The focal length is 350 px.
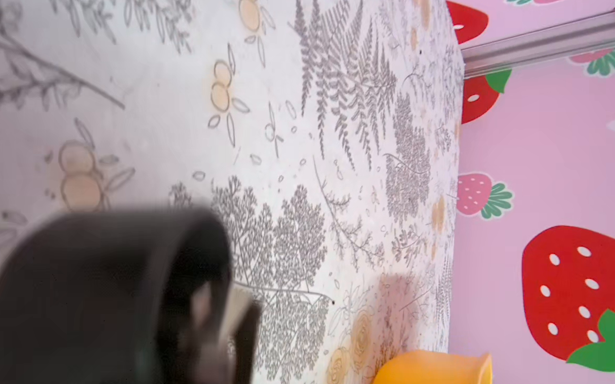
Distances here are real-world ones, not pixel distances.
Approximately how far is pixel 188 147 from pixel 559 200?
2.060ft

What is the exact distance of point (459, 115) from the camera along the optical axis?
23.35 inches

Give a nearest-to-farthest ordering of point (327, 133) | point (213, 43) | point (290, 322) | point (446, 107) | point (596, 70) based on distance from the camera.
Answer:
point (213, 43) < point (290, 322) < point (327, 133) < point (446, 107) < point (596, 70)

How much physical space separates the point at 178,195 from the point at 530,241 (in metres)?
0.62

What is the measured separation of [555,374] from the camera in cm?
56.0

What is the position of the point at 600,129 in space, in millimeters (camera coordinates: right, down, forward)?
(394, -74, 597)

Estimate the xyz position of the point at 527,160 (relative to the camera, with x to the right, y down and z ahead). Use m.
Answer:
(0.324, -0.039, 0.627)

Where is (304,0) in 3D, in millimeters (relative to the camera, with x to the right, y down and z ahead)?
(-4, -83, 182)

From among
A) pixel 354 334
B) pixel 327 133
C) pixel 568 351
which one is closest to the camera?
pixel 327 133

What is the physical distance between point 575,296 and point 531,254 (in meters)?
0.07

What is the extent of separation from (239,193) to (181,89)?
4.1 centimetres

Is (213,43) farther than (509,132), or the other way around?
(509,132)

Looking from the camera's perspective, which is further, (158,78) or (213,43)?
(213,43)

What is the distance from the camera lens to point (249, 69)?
5.59 inches

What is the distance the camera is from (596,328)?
21.70 inches

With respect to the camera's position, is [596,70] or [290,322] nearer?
[290,322]

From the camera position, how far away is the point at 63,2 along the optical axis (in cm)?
7.9

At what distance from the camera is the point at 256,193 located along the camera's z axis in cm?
14.3

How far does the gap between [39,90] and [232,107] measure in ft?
0.22

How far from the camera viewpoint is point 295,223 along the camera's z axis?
17.1 centimetres

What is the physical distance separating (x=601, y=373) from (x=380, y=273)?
45.5 cm

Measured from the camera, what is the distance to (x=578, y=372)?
21.63 inches

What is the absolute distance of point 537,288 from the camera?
0.59 metres
